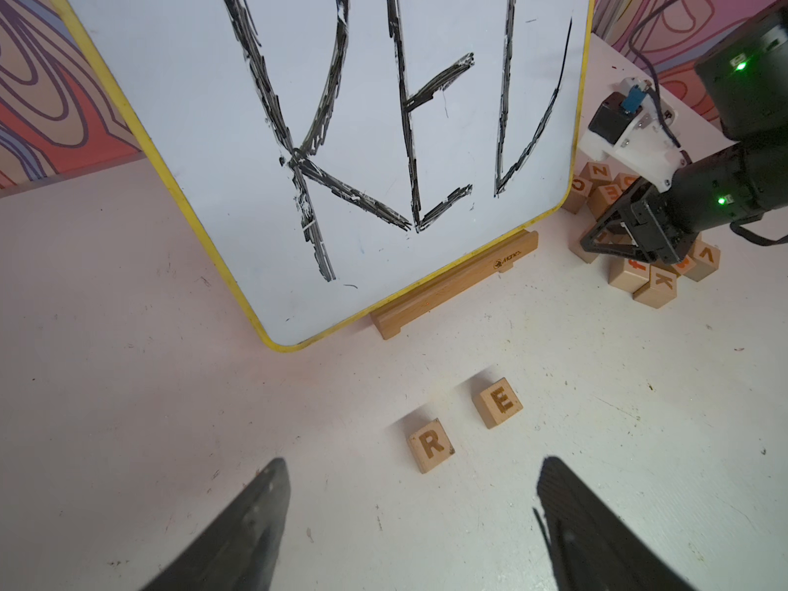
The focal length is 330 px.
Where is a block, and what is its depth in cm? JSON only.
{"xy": [430, 444], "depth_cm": 28.0}
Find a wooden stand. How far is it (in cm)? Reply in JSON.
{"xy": [493, 261], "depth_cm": 34.2}
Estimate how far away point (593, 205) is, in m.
0.451
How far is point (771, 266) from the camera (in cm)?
43.5
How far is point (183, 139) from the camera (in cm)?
18.1
